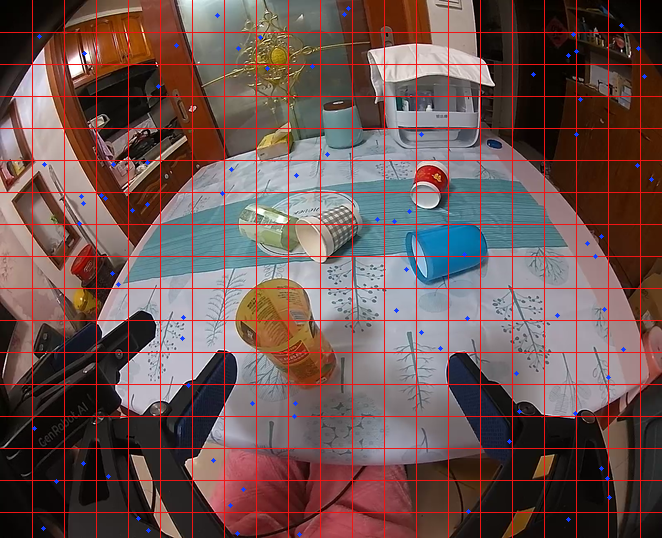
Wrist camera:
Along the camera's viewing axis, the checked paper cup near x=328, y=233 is 454 mm out.
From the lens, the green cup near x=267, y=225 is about 504 mm away.
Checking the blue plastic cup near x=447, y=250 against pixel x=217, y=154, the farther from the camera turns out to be pixel x=217, y=154.
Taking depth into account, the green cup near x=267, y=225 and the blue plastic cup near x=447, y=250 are 355 mm apart.
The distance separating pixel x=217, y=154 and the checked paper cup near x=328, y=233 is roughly 1043 mm.
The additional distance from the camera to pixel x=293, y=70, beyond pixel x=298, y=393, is 427 mm.
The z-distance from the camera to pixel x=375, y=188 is 648 mm.
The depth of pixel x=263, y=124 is 989 mm.
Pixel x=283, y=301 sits 300 mm from the camera.
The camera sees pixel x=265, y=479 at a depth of 342 mm.
